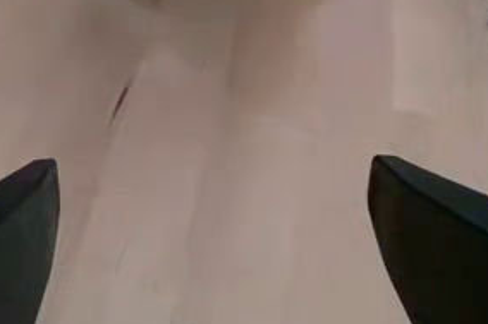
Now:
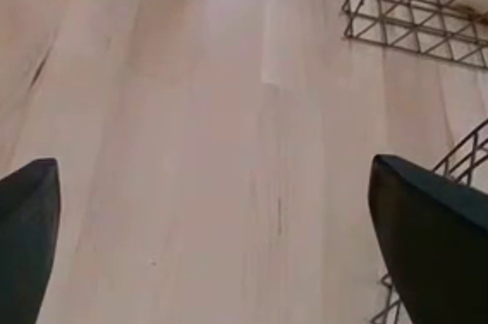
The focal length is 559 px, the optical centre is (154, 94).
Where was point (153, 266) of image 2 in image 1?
out of view
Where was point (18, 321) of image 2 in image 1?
on the gripper
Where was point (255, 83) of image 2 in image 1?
[386, 111]
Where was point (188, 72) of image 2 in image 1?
[301, 99]
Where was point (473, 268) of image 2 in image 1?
on the gripper
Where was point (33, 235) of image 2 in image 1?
on the gripper
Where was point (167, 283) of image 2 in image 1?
out of view
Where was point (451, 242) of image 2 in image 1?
on the gripper
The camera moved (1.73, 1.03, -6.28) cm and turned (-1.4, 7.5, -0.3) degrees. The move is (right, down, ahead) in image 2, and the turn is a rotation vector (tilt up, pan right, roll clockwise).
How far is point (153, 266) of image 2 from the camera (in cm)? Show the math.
In image 1: out of view, so can't triangulate
Estimated depth ≈ 29.9 cm
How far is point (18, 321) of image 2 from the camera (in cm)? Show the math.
In image 1: it moves with the camera, so can't triangulate
Estimated depth ≈ 8.7 cm
